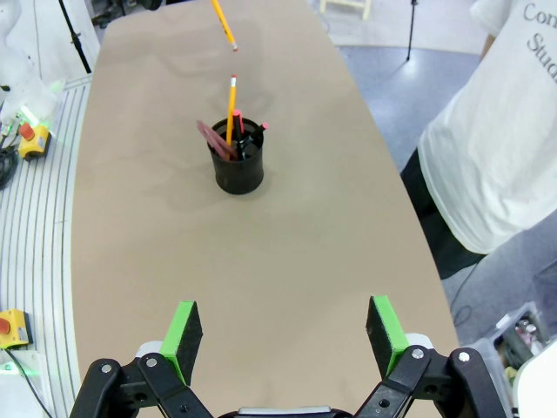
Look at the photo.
Q: What distance is the point at [489, 286] from the camera at?
A: ~56.0 in
Q: Depth comparison between the point at [282, 99] and the point at [152, 305]: which is farther?
A: The point at [282, 99]
Q: What distance is the point at [480, 380] from the camera at?
A: ~2.8 in
Q: Which is at less depth: the point at [241, 326] or the point at [182, 379]?
A: The point at [182, 379]
Q: what depth is the point at [330, 92] at
A: ~24.6 in
